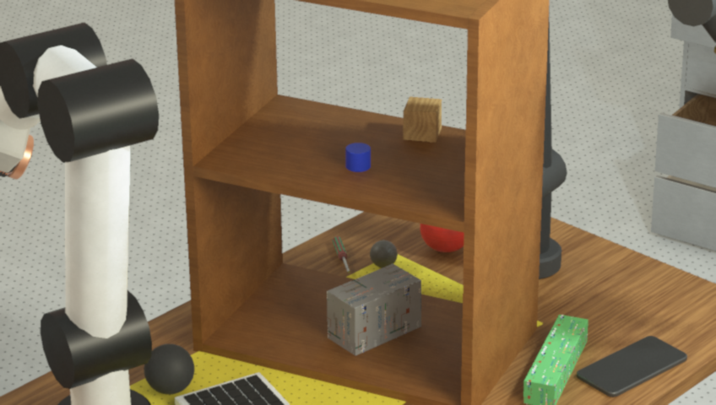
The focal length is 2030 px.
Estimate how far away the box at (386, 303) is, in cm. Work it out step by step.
True size ≈ 14.4 cm
Opposite edges: (327, 328), (420, 290)
Apparent size = √((420 − 327)² + (328 − 290)²) = 100 px
Depth = focal length × true size ÷ apparent size = 2030 × 14.4 ÷ 100 = 292.3 cm
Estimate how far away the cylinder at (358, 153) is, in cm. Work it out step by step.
True size ≈ 4.0 cm
Opposite edges: (358, 143), (358, 171)
Apparent size = 171 − 143 = 28 px
Depth = focal length × true size ÷ apparent size = 2030 × 4.0 ÷ 28 = 290.0 cm
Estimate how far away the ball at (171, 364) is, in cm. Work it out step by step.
True size ≈ 6.8 cm
Opposite edges: (158, 392), (180, 347)
Apparent size = √((180 − 158)² + (392 − 347)²) = 50 px
Depth = focal length × true size ÷ apparent size = 2030 × 6.8 ÷ 50 = 276.1 cm
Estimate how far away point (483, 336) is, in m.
2.74
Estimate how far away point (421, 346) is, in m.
2.90
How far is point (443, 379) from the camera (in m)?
2.82
